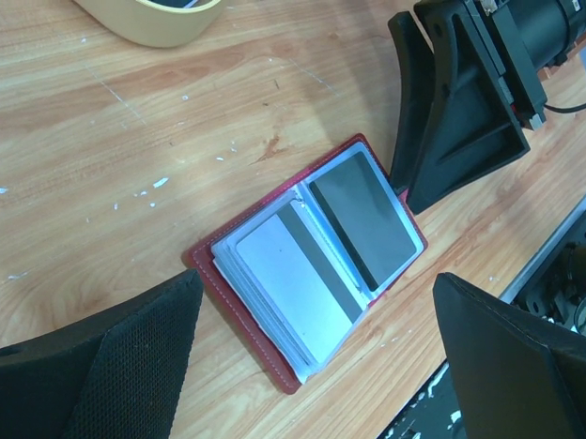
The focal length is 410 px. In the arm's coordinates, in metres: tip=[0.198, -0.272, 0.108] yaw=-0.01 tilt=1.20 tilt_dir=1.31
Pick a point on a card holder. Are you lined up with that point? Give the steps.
Card holder: pixel (305, 258)
Where the gripper would land if it went straight down: (234, 295)
Error right in the picture ~ 0.042 m
Error up in the picture ~ 0.024 m
Picture right, in the arm's axes = (cos(yaw), sin(yaw)) = (cos(-0.01), sin(-0.01)) = (1.000, -0.010)
Picture up, in the arm's axes = (-sin(yaw), cos(yaw)) = (0.010, 1.000)
Move = error right * picture right + error up * picture up = 0.042 * (1.000, -0.010) + 0.024 * (0.010, 1.000) = (0.042, 0.024) m
Target = tip + move = (0.198, -0.272) + (0.042, 0.024) = (0.240, -0.248) m
Length of the move = sqrt(0.042**2 + 0.024**2) = 0.048 m
Lined up (within 0.02 m)? 0.048 >= 0.02, so no
